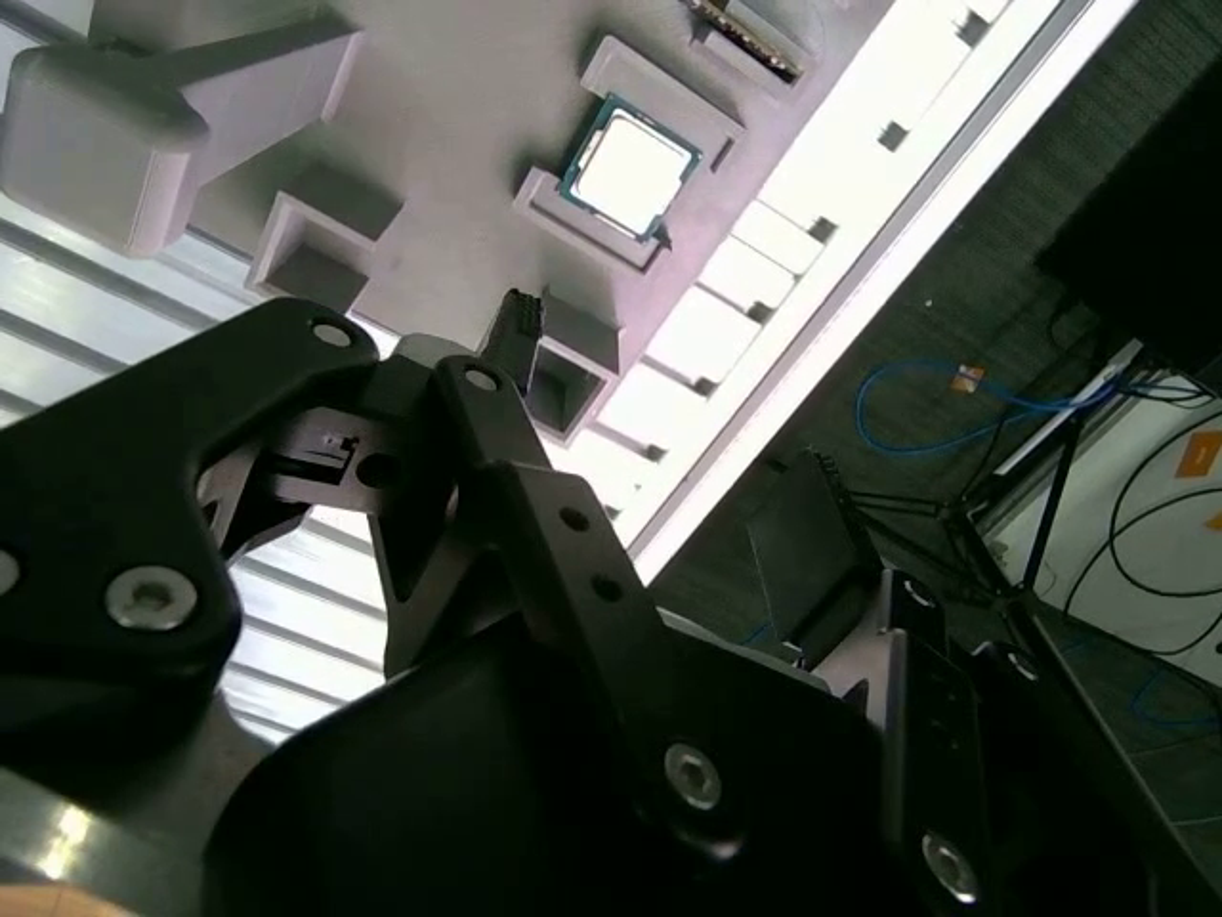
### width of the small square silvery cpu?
Somewhere near 3.6cm.

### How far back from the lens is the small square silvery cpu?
It's roughly 25.7cm from the lens.

